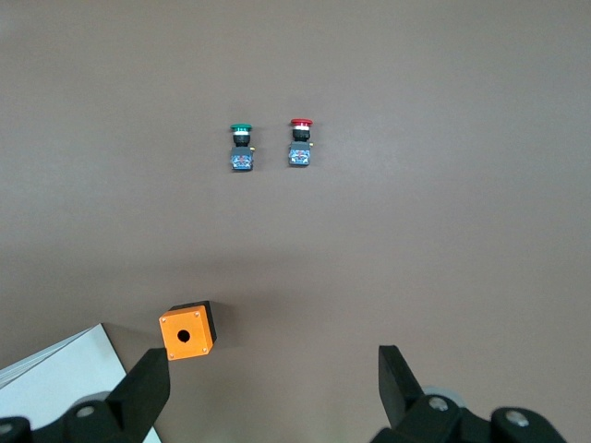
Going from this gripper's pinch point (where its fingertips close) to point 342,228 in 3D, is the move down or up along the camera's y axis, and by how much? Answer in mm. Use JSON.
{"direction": "up", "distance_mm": 50}

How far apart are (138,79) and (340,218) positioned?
43.9 cm

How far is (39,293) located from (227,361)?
382mm

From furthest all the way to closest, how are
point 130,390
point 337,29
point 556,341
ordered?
1. point 556,341
2. point 337,29
3. point 130,390

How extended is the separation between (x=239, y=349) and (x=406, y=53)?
61.8cm

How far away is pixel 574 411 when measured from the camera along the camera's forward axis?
673 millimetres

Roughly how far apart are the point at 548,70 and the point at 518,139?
128 mm

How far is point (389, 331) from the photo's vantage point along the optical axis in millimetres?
667

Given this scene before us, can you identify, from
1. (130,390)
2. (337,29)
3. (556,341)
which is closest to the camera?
(130,390)

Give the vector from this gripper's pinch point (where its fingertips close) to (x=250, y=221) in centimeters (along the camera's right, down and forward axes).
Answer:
(-7.5, -6.2, 49.1)

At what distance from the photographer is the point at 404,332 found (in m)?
0.667

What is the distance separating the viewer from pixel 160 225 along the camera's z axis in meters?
0.659

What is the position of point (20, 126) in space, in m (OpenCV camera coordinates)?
(-0.508, -0.176, 0.649)

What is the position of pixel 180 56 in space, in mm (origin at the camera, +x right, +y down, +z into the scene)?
(-208, -296, 631)

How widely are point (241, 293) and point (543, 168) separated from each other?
59.2cm

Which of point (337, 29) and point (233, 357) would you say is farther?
point (233, 357)

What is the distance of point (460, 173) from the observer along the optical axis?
2.096ft

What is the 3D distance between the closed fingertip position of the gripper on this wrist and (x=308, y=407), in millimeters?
599

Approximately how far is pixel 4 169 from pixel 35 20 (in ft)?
0.896

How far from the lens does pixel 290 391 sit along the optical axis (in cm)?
68.2

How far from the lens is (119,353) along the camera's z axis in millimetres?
681

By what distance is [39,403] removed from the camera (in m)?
0.472

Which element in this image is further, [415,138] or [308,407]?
[308,407]

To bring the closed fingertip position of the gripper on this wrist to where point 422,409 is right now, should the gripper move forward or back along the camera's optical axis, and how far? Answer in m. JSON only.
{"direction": "back", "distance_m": 0.061}

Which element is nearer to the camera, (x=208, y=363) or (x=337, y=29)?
(x=337, y=29)

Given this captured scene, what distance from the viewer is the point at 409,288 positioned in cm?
65.9

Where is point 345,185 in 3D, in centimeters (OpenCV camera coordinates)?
(8.6, -6.8, 64.5)
